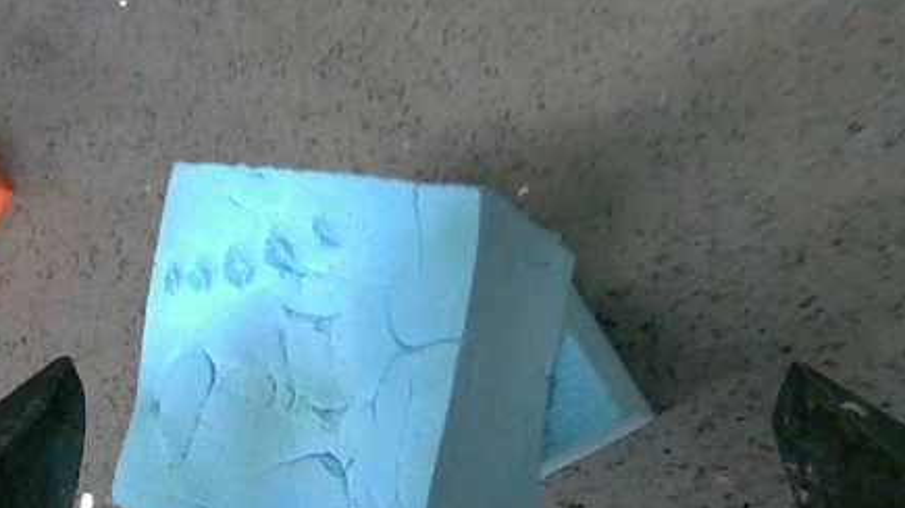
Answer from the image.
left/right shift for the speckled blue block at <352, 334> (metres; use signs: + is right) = -0.009
